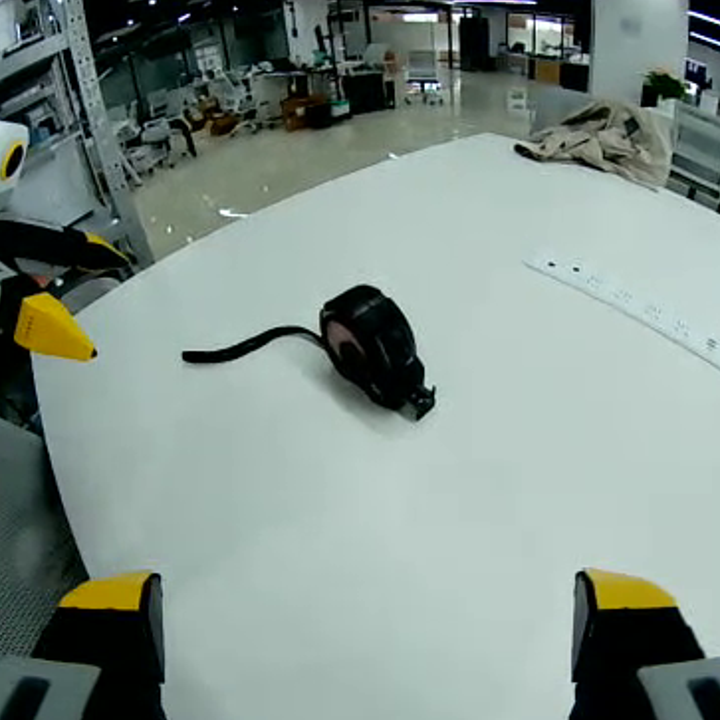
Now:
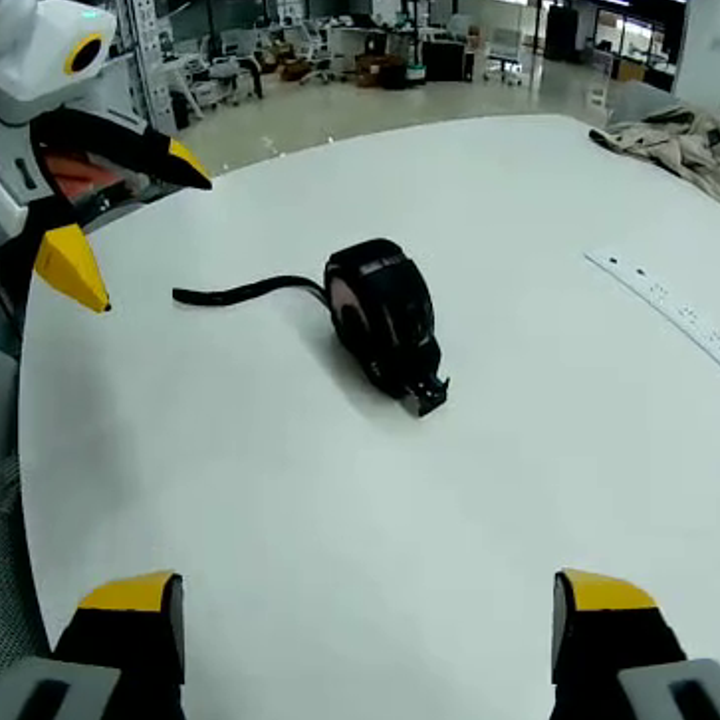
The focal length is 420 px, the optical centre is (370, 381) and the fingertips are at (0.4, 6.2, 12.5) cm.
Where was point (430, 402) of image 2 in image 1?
[423, 407]
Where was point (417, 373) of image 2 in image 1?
[409, 387]
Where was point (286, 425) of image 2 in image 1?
[310, 448]
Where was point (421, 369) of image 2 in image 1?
[411, 383]
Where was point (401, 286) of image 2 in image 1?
[386, 320]
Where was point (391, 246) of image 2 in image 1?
[372, 290]
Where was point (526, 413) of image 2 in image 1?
[501, 405]
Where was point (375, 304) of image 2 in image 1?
[369, 337]
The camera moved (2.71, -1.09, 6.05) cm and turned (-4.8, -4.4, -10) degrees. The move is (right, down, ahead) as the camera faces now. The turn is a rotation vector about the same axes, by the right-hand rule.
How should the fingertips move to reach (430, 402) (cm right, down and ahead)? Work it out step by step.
In image 1: (423, 407)
Lens distortion: small
With the camera's turn undone = (423, 407) rotated by (4.8, 4.4, 10) degrees = (453, 384)
Parallax in x = 453 - 430 = 23 px
Pixels from centre = 453 - 370 = 83 px
Depth = (focal length × move right - pixels from centre × move ahead) / parallax = (420 × 2.71 - 83 × 6.05) / 23 = (1138.2 - 502.15) / 23 = 636.05 / 23 = 27.7 cm
Right of the camera = (x - centre x) × depth / focal length = (430 - 370) × 27.7 / 420 = 4.0 cm
Down from the camera = (y - centre y) × depth / focal length = (402 - 381) × 27.7 / 420 = 1.4 cm
Offset = (right, down, depth) - fingertips = (4.0, 1.4, 27.7) - (0.4, 6.2, 12.5) = (3.6, -4.8, 15.2) cm
Would closing now pinch that exact spot? no
